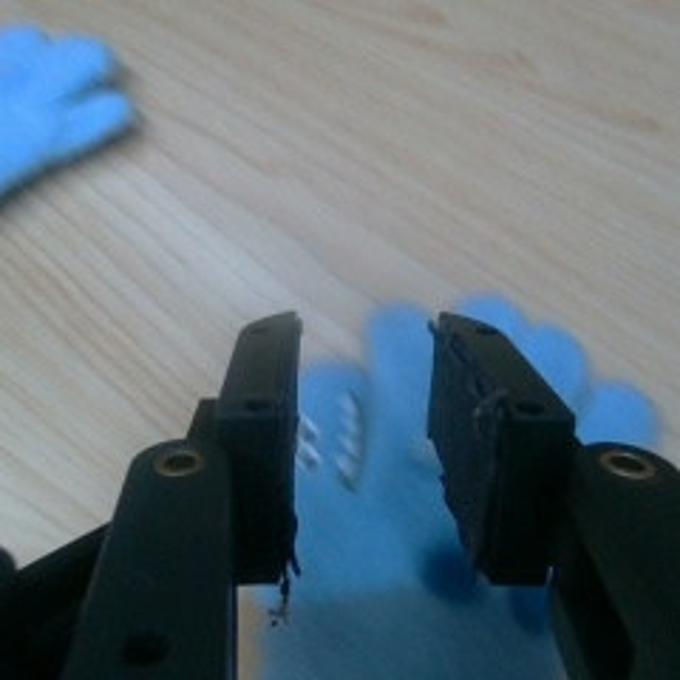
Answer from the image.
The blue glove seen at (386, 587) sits 13 cm from the camera.
